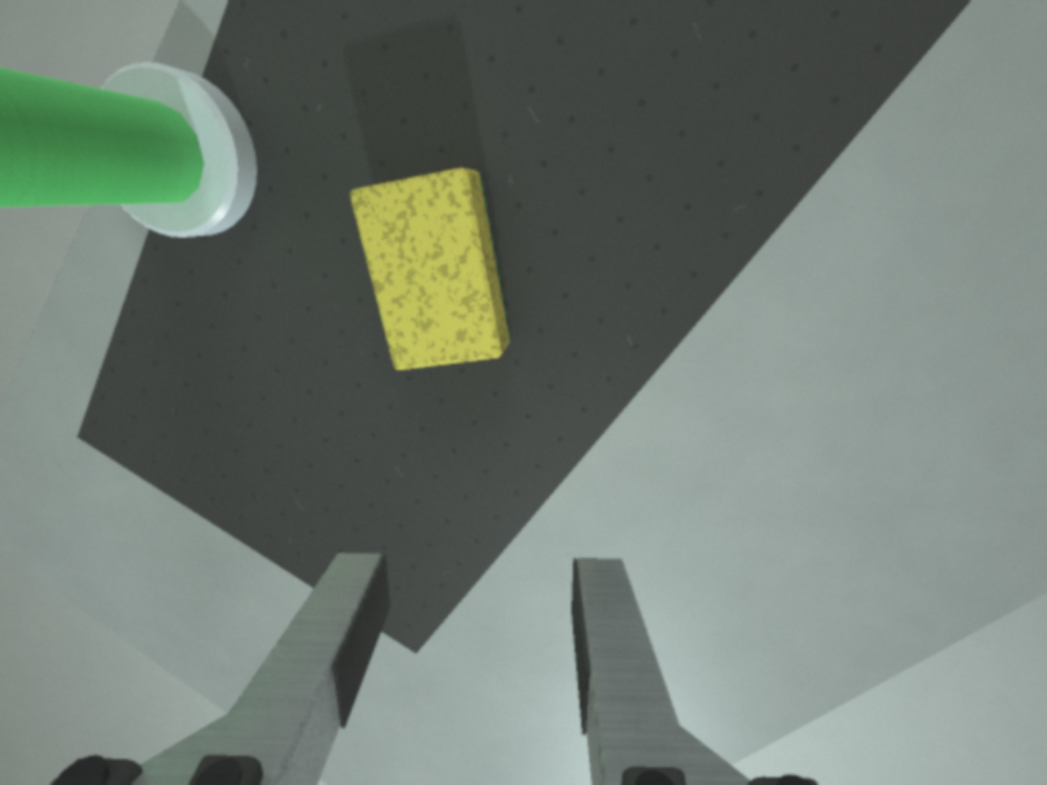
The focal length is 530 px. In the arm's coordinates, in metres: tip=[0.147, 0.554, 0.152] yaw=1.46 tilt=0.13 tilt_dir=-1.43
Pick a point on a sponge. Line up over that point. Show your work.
Sponge: at (434, 267)
Going straight down, the gripper lands at: (567, 324)
Offset right in the image ≈ -0.068 m
Offset up in the image ≈ 0.036 m
Image right, in the arm's axes = (cos(yaw), sin(yaw)) = (cos(1.46), sin(1.46)) = (0.111, 0.994)
Image up, in the arm's axes = (-sin(yaw), cos(yaw)) = (-0.994, 0.111)
Move = offset right · image right + offset up · image up = -0.068 · (0.111, 0.994) + 0.036 · (-0.994, 0.111) = (-0.043, -0.064) m
New position = tip + move = (0.147, 0.554) + (-0.043, -0.064) = (0.104, 0.490) m
Length of the move = √((-0.043)² + (-0.064)²) = 0.077 m
Lined up to begin with (within 0.02 m)? 0.077 ≥ 0.02, so no
